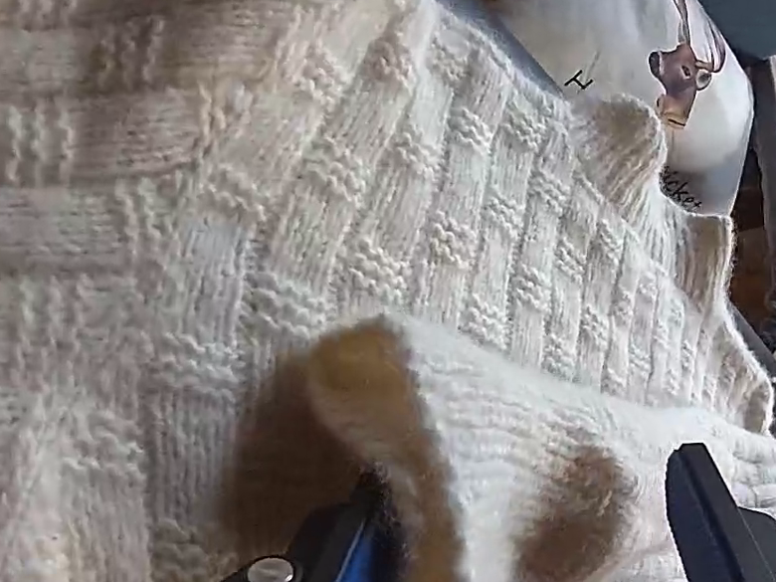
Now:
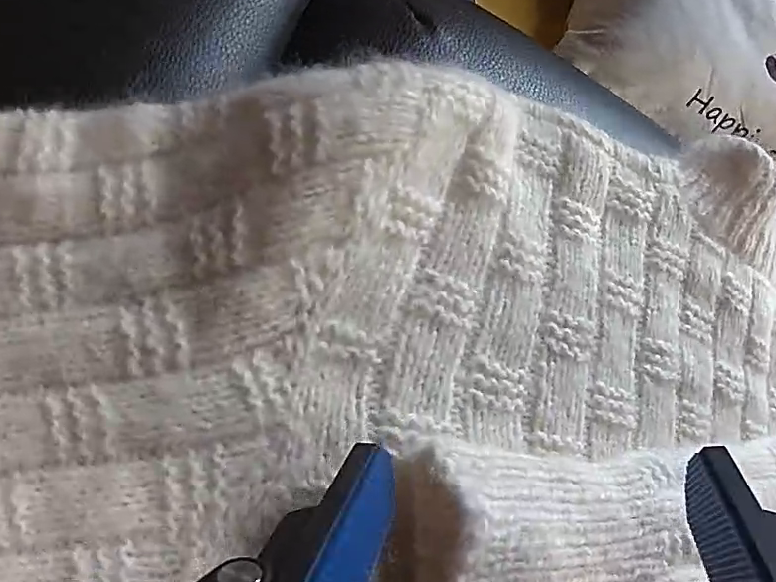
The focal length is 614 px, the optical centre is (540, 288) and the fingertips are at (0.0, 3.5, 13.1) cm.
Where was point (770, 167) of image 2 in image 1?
[657, 129]
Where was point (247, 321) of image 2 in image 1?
[140, 144]
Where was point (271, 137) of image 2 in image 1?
out of view
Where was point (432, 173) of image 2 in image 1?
[350, 43]
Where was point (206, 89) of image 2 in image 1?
out of view
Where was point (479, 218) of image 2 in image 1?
[384, 100]
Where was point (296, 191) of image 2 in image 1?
[223, 17]
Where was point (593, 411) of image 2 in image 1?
[466, 322]
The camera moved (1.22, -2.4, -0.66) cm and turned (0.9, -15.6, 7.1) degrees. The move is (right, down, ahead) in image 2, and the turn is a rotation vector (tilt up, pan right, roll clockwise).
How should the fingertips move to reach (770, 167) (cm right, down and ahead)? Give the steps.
In image 1: (657, 129)
Lens distortion: large, but it has little effect on this depth
Corrected for the turn = (657, 129) rotated by (-0.9, 15.6, -7.1) degrees = (820, 100)
Disparity in y = 100 − 167 = -67 px
Pixels from centre = 100 − 288 = -188 px
Depth = (focal length × move down − pixels from centre × move ahead) / disparity = (614 × (-2.4) − (-188) × (-0.66)) / (-67) = (-1473.6 − 124.08) / (-67) = -1597.68 / (-67) = 23.8 cm
Right of the camera ≈ 9.5 cm
Down from the camera ≈ -5.0 cm
From the fingertips = (right, down, depth) − fingertips = (9.5, -5.0, 23.8) − (0.0, 3.5, 13.1) = (9.5, -8.5, 10.7) cm
Between the fingers? no
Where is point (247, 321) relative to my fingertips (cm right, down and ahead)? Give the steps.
In image 1: (140, 144)
Lens distortion: too large to triangulate
Depth ≈ 11.6 cm
Right of the camera ≈ -6.0 cm
Down from the camera ≈ 0.7 cm
From the fingertips = (right, down, depth) − fingertips = (-6.0, 0.7, 11.6) − (0.0, 3.5, 13.1) = (-6.0, -2.8, -1.5) cm
Between the fingers? no
